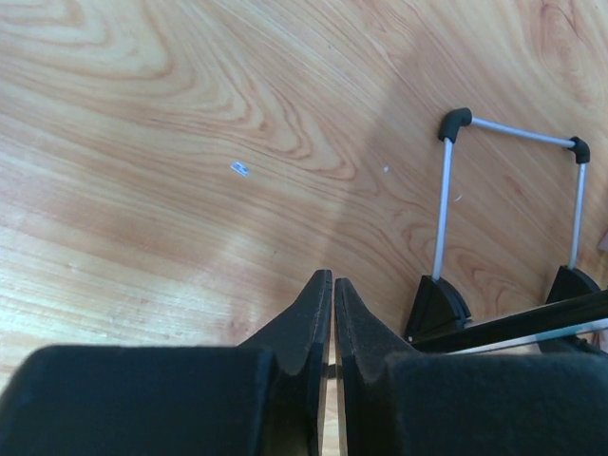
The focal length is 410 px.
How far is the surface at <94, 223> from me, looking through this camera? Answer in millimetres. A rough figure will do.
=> 159
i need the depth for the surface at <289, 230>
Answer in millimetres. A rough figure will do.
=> 200
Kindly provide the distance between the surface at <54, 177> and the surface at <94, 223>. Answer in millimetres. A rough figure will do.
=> 21
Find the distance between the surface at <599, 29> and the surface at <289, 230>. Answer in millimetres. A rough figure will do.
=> 295
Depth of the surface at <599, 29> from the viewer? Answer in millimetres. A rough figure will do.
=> 297
